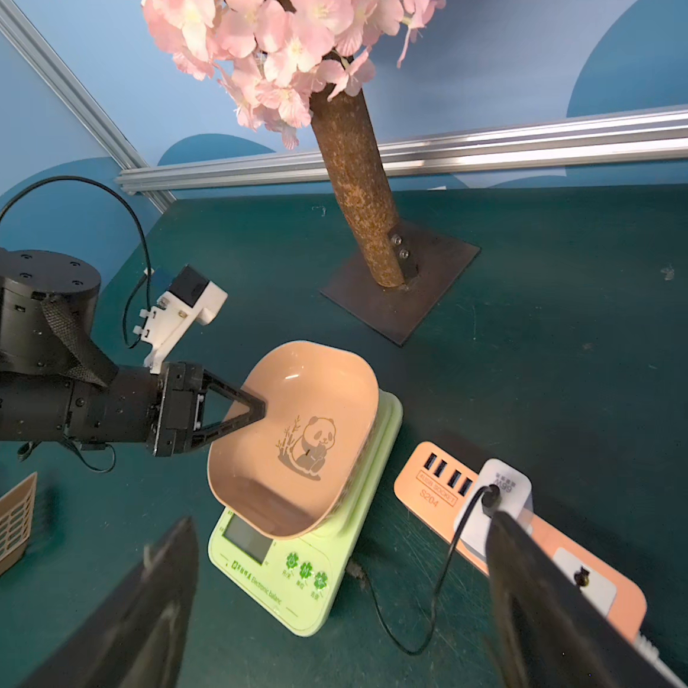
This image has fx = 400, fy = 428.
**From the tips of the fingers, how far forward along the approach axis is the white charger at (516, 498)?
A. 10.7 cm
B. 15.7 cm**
A

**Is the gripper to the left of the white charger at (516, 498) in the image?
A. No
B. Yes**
B

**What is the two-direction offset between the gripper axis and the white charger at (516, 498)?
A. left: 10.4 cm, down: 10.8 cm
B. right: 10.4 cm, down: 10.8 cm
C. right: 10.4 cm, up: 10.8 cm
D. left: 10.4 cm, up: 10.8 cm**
B

